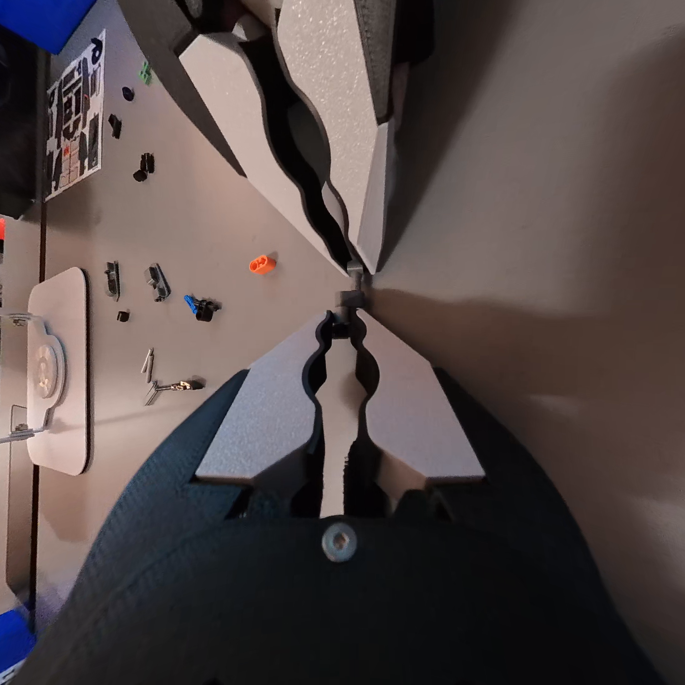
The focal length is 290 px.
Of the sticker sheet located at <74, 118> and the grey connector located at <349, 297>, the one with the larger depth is the sticker sheet.
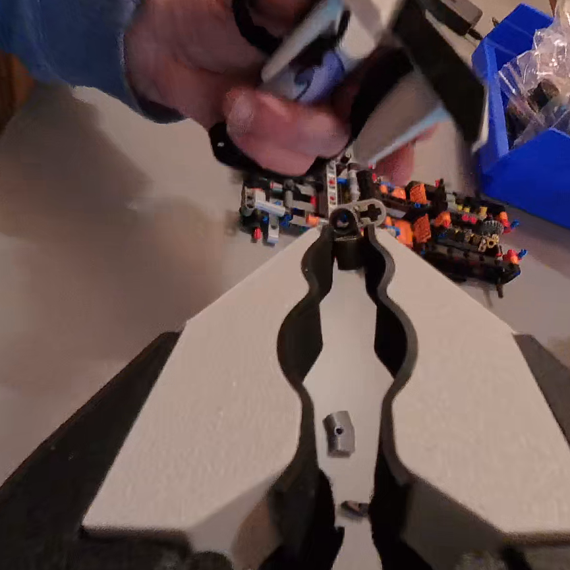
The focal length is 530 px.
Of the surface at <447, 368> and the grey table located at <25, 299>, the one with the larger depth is the grey table located at <25, 299>.
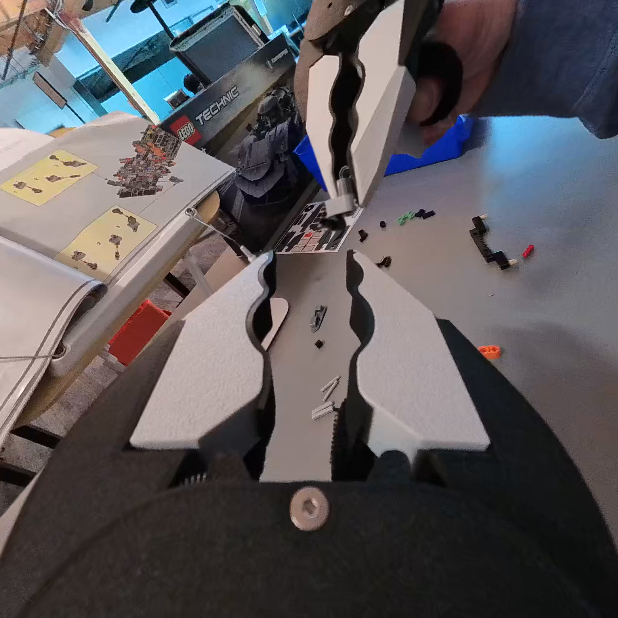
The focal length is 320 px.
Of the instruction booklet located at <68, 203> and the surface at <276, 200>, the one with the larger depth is the surface at <276, 200>.
